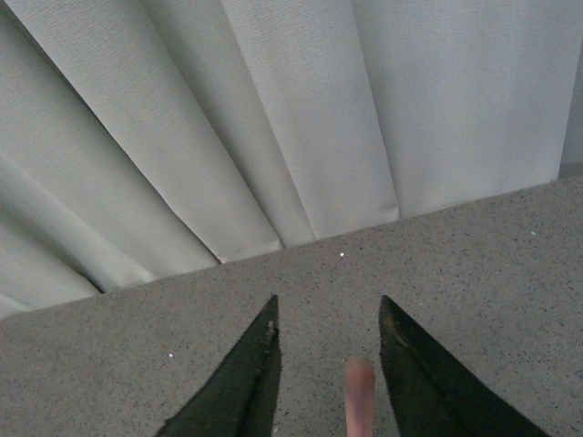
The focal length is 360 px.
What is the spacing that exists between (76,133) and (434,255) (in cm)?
34.8

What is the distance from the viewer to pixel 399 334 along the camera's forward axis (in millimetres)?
82

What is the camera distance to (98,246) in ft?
1.424

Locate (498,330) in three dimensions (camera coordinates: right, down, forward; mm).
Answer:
(172, 90, 299)

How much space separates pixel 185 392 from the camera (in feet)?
1.173

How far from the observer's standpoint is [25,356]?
0.465m

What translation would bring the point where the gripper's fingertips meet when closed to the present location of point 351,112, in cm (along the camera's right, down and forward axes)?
(4.1, -11.3, 19.8)

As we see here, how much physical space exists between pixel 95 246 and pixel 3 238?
0.100 meters

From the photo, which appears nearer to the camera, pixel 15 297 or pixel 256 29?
pixel 256 29

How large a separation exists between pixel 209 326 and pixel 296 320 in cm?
10.2

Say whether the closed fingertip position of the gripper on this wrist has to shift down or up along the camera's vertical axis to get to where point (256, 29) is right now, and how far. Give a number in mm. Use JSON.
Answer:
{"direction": "up", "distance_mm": 149}

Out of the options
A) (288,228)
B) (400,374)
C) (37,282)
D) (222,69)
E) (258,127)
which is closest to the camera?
(400,374)

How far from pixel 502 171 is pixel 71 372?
1.726 feet

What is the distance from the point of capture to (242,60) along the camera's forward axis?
27.3 cm

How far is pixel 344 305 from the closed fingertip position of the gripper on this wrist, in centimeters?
27.2

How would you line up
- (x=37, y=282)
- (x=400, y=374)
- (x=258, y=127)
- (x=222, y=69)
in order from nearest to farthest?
(x=400, y=374) → (x=222, y=69) → (x=258, y=127) → (x=37, y=282)

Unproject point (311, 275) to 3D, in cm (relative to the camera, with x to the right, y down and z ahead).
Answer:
(2.2, 5.8, 39.8)

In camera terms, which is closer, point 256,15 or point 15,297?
point 256,15

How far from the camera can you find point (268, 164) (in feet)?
1.181

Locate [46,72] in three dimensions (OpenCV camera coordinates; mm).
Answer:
(-190, -116, 277)

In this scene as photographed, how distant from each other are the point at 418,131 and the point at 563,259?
0.562 feet

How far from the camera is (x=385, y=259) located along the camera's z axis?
1.242 feet

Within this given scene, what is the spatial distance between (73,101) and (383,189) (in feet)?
0.969

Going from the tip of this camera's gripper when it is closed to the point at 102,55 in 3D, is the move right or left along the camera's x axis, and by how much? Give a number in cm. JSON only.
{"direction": "left", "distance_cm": 13.6}

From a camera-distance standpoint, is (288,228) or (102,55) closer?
(102,55)

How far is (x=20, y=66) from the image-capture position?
10.51 inches

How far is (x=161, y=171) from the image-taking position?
319 millimetres
